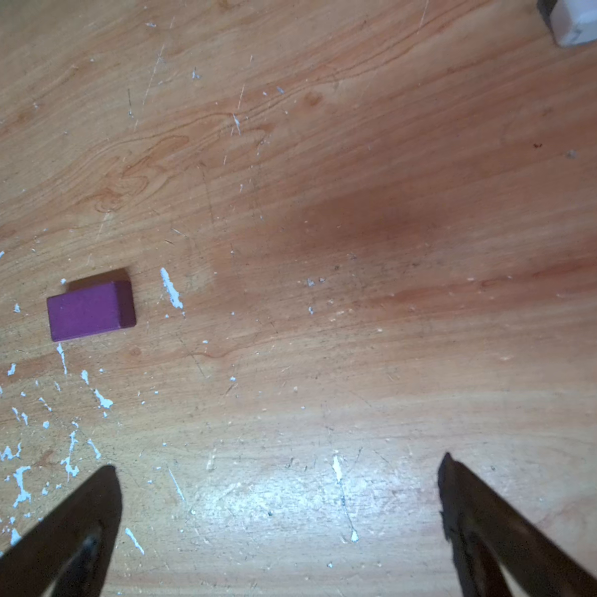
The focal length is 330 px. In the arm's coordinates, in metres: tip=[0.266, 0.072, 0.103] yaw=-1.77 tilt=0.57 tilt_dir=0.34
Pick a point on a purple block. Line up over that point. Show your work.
Purple block: pixel (90, 311)
Spot straight below the gripper: (335, 395)
Offset right in the image ≈ -0.156 m
Offset up in the image ≈ 0.041 m
Image right, in the arm's axes = (cos(yaw), sin(yaw)) = (cos(-1.77), sin(-1.77)) = (-0.198, -0.980)
Image up, in the arm's axes = (-sin(yaw), cos(yaw)) = (0.980, -0.198)
Move = offset right · image right + offset up · image up = -0.156 · (-0.198, -0.980) + 0.041 · (0.980, -0.198) = (0.071, 0.145) m
New position = tip + move = (0.266, 0.072) + (0.071, 0.145) = (0.337, 0.217) m
Distance to move = √(0.071² + 0.145²) = 0.161 m
Lined up before moving (within 0.02 m)? 0.161 ≥ 0.02, so no
